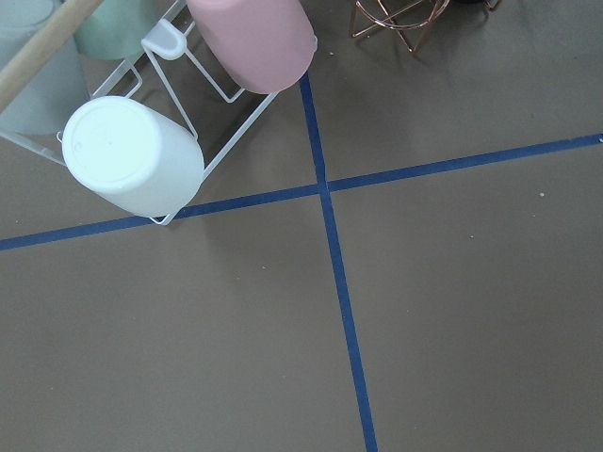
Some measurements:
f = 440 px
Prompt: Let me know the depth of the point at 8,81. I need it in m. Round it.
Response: 0.25 meters

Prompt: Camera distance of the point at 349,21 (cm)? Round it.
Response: 43 centimeters

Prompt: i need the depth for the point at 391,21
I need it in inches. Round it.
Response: 17 inches

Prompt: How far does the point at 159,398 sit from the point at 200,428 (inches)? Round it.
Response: 2 inches

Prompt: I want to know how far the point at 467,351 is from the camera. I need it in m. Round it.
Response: 0.40 meters

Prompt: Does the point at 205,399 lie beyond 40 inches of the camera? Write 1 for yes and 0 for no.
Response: 0

